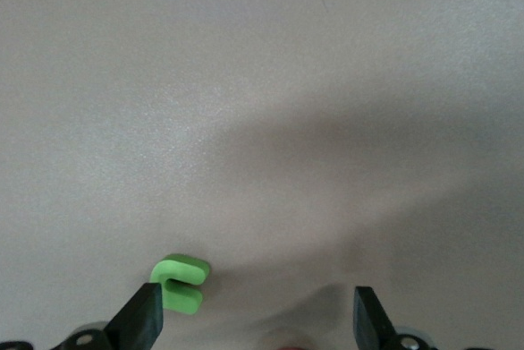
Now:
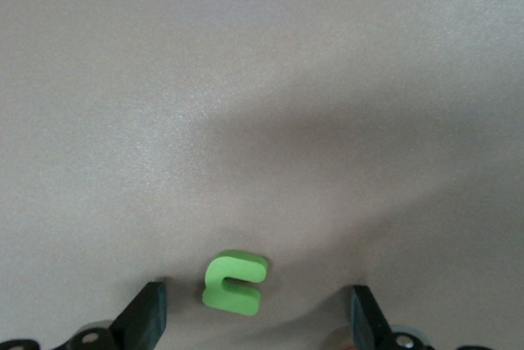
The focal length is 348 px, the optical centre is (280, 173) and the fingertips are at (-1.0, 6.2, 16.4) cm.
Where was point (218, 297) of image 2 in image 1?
[162, 296]
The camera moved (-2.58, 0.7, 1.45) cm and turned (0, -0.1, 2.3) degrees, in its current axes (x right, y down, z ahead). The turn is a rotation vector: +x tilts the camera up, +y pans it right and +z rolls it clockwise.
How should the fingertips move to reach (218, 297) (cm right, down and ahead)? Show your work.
Match in image 1: (162, 296)
Lens distortion: small
Without the rotation = (162, 296) rotated by (0, 0.1, -2.3) degrees = (168, 301)
Shift in x = 168 - 218 = -50 px
Pixels from centre = 168 - 280 = -112 px
Depth = (focal length × move right - pixels from centre × move ahead) / shift = (348 × (-2.58) - (-112) × 1.45) / (-50) = (-897.84 - (-162.4)) / (-50) = -735.44 / (-50) = 14.7 cm
Right of the camera = (x - centre x) × depth / focal length = (218 - 280) × 14.7 / 348 = -2.6 cm
Down from the camera = (y - centre y) × depth / focal length = (297 - 173) × 14.7 / 348 = 5.2 cm
From the fingertips = (right, down, depth) - fingertips = (-2.6, 5.2, 14.7) - (-1.0, 6.2, 16.4) = (-1.6, -1.0, -1.7) cm
Would closing now pinch that exact spot? maybe
